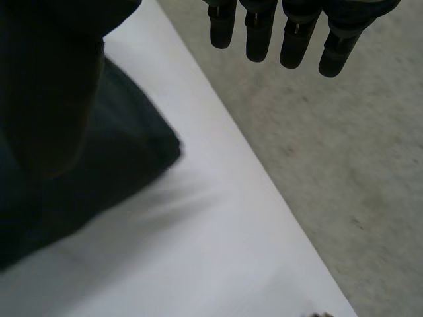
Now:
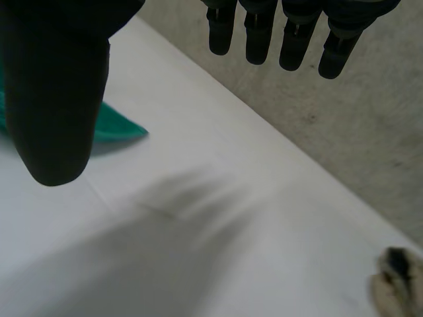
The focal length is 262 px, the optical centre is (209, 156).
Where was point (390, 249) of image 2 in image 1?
[315, 314]
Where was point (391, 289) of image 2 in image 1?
out of view
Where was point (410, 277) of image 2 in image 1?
out of view
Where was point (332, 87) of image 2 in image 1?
[318, 127]
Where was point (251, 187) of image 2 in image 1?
[196, 225]
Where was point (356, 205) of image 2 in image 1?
[304, 249]
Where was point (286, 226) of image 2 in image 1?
[217, 277]
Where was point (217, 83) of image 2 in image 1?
[207, 86]
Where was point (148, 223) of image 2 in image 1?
[49, 269]
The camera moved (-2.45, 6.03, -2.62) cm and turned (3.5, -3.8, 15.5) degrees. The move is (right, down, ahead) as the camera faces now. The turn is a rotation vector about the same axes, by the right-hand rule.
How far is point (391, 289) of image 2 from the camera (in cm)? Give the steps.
Same point in image 1: out of view, so can't triangulate
Depth by eye ≈ 29.3 cm
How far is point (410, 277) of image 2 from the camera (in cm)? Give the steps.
Same point in image 1: out of view, so can't triangulate
Depth by eye ≈ 29.0 cm
